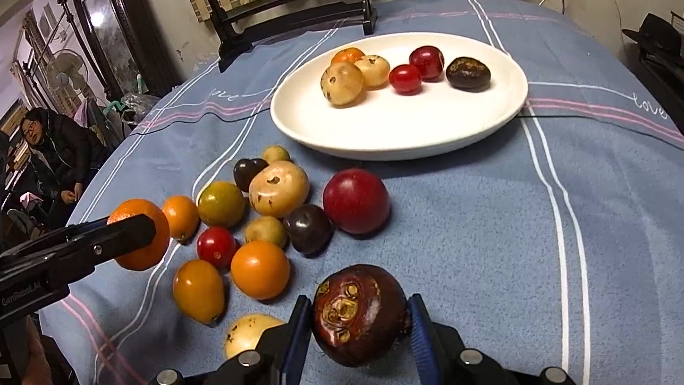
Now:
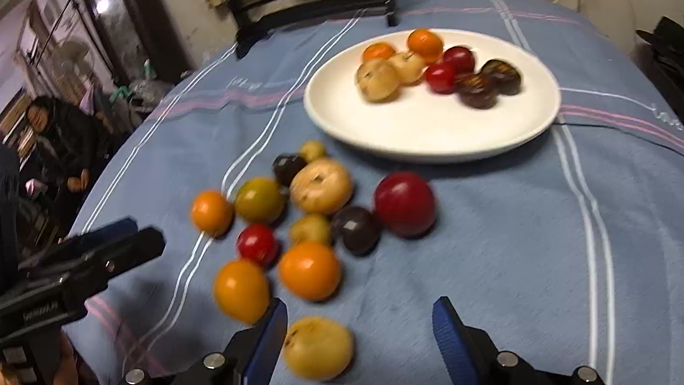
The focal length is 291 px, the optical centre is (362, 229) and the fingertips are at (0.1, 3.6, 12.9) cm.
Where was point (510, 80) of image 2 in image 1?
[477, 76]
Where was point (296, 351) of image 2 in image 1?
[235, 345]
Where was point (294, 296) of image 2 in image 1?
[243, 294]
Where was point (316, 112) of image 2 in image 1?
[277, 117]
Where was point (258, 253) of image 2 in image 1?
[215, 254]
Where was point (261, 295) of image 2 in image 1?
[215, 294]
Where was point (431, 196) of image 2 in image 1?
[384, 193]
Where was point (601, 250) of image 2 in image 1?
[573, 242]
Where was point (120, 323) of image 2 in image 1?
[94, 322]
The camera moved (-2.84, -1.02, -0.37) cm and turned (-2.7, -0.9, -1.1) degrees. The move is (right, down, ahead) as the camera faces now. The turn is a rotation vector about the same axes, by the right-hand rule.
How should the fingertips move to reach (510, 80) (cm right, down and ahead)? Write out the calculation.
Match in image 1: (477, 76)
Lens distortion: too large to triangulate
Depth by eye ≈ 23.6 cm
Right of the camera ≈ 15.0 cm
Down from the camera ≈ -15.0 cm
Offset = (right, down, depth) - fingertips = (15.0, -15.0, 23.6) - (0.1, 3.6, 12.9) = (14.9, -18.6, 10.7) cm
Between the fingers? no
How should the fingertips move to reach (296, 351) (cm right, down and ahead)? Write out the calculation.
Match in image 1: (235, 345)
Lens distortion: too large to triangulate
Depth by eye ≈ 13.1 cm
Right of the camera ≈ -3.2 cm
Down from the camera ≈ 6.0 cm
Offset = (right, down, depth) - fingertips = (-3.2, 6.0, 13.1) - (0.1, 3.6, 12.9) = (-3.3, 2.4, 0.2) cm
Between the fingers? no
